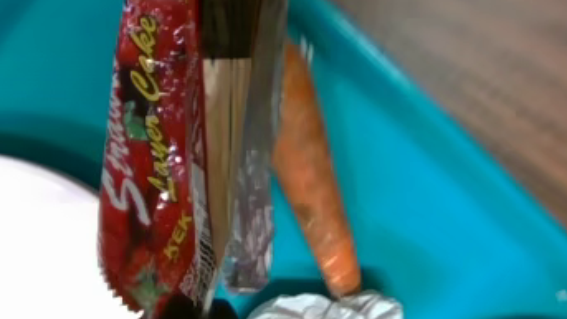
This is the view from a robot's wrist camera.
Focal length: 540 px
the spot at pixel (83, 252) camera depth: 9.1 in
the spot at pixel (50, 301) camera depth: 9.5 in
the spot at pixel (514, 185) camera depth: 8.9 in
the spot at pixel (30, 57) camera depth: 8.2 in
the spot at pixel (452, 303) camera depth: 10.1 in
the spot at pixel (546, 248) camera depth: 9.5 in
depth at the spot at pixel (455, 199): 9.5 in
